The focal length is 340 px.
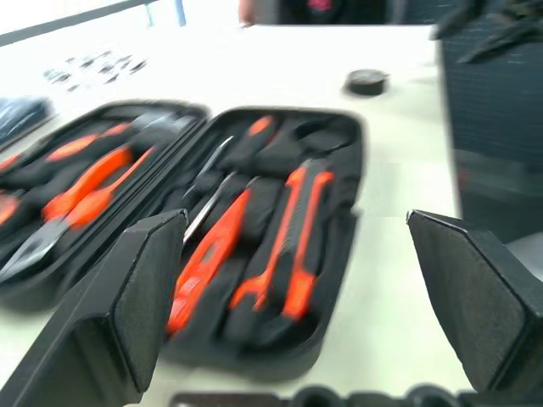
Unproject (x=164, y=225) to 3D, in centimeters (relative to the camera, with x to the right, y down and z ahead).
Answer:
(-2.7, 0.6, 8.6)

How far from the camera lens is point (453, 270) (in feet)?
0.26

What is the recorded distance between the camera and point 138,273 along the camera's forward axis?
6.8cm

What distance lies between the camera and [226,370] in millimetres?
157

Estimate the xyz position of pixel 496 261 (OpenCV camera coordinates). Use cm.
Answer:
(4.6, 1.2, 6.7)

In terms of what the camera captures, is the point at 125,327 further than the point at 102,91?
No

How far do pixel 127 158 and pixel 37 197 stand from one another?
6.9 centimetres

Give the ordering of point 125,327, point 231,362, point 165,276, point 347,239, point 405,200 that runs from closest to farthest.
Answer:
point 125,327, point 165,276, point 231,362, point 347,239, point 405,200

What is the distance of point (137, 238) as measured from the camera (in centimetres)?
7.5

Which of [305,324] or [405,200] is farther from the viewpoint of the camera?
[405,200]

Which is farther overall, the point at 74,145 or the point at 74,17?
the point at 74,17

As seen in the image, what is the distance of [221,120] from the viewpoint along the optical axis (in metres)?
0.31

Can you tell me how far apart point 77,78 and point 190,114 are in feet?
1.04

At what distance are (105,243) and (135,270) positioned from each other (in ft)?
0.48

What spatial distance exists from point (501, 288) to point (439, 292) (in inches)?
0.85

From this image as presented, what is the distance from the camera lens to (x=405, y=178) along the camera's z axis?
27.0cm

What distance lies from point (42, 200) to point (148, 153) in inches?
3.18

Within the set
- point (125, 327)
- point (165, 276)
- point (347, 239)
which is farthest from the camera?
point (347, 239)

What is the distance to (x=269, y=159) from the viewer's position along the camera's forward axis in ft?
0.85

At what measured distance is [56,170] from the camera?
0.26 meters

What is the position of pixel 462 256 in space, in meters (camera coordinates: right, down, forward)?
(0.044, 0.012, 0.075)

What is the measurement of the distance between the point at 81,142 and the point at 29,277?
13.7 centimetres

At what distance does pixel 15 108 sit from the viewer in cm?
38.6
